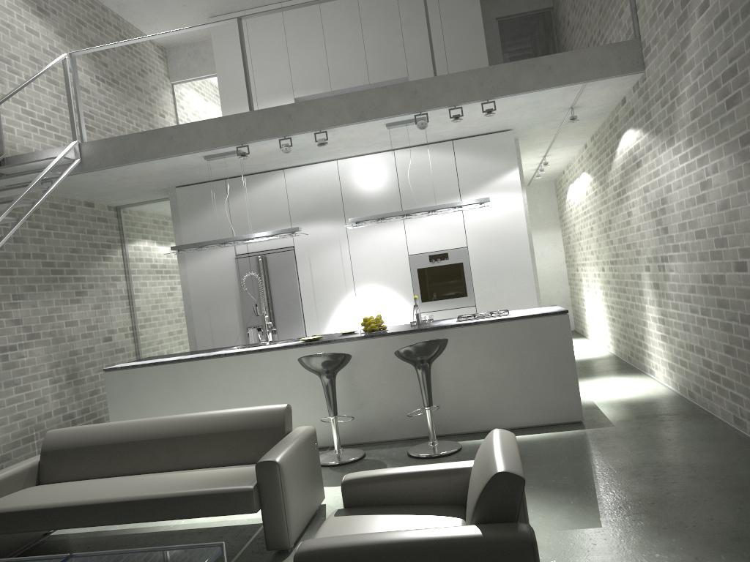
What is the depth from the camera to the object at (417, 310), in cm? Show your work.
Edge pixels: (414, 295), (418, 325)
Actual size across the view ≈ 30.1 cm
Size in pixels = sqrt((418 - 414)^2 + (325 - 295)^2) = 30 px
Focal length ≈ 650 px
Distance = focal length * actual size / size in pixels = 650 * 30.1 / 30 = 652.2 cm
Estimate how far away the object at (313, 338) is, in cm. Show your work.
Edge pixels: (300, 340), (323, 336)
Actual size across the view ≈ 21.6 cm
Size in pixels = sqrt((323 - 300)^2 + (340 - 336)^2) = 23 px
Distance = focal length * actual size / size in pixels = 650 * 21.6 / 23 = 610.4 cm
